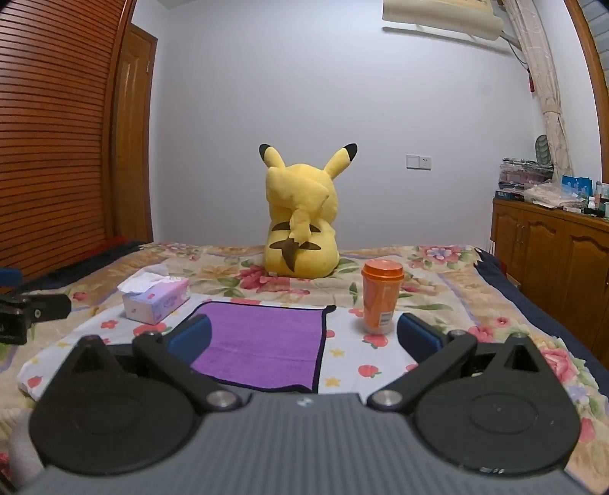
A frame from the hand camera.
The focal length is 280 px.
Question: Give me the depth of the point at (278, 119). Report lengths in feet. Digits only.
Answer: 5.7

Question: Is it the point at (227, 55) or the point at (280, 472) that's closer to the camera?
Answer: point at (280, 472)

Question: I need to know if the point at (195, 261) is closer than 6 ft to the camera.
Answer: yes

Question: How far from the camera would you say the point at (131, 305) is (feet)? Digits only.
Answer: 1.7

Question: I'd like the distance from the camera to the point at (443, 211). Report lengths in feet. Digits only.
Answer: 5.7

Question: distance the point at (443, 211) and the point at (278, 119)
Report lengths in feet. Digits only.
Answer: 4.2

